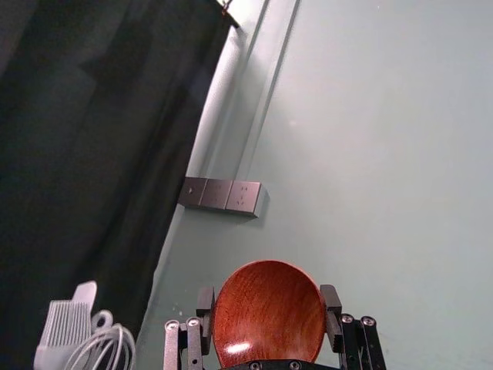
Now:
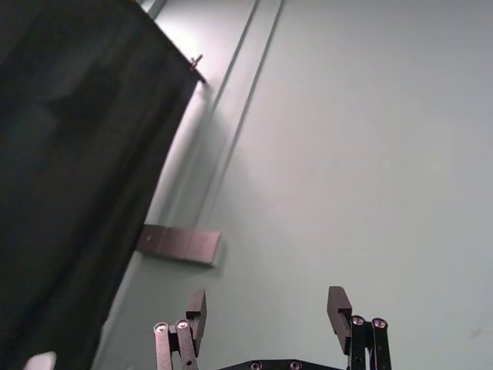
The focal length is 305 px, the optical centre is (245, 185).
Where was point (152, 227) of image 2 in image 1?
[193, 179]
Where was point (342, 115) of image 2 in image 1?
[393, 47]
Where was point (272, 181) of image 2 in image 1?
[314, 127]
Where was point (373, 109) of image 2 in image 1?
[432, 36]
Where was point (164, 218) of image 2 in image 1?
[204, 170]
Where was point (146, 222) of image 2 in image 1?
[187, 175]
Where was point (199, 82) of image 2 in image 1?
[232, 27]
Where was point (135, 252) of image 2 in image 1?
[178, 204]
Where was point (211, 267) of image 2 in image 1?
[253, 217]
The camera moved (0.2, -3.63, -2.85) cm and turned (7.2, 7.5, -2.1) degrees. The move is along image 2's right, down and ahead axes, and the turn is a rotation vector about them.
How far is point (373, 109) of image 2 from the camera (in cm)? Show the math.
Match in image 1: (432, 36)
Lens distortion: small
With the camera's turn undone = (432, 36) rotated by (-7.2, -7.5, 2.1) degrees = (378, 94)
Disparity in y = 94 - 109 = -15 px
Pixels from centre = 94 - 185 = -91 px
Depth = (focal length · move down - pixels from centre · move ahead) / disparity = (305 · (-3.63) - (-91) · (-2.85)) / (-15) = (-1107.15 - 259.35) / (-15) = -1366.5 / (-15) = 91.1 cm
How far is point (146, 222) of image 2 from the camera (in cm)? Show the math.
Match in image 1: (187, 175)
Lens distortion: small
With the camera's turn undone = (187, 175) rotated by (-7.2, -7.5, 2.1) degrees = (144, 211)
Disparity in y = 211 - 222 = -11 px
Pixels from centre = 211 - 185 = 26 px
Depth = (focal length · move down - pixels from centre · move ahead) / disparity = (305 · (-3.63) - 26 · (-2.85)) / (-11) = (-1107.15 - (-74.1)) / (-11) = -1033.05 / (-11) = 93.9 cm
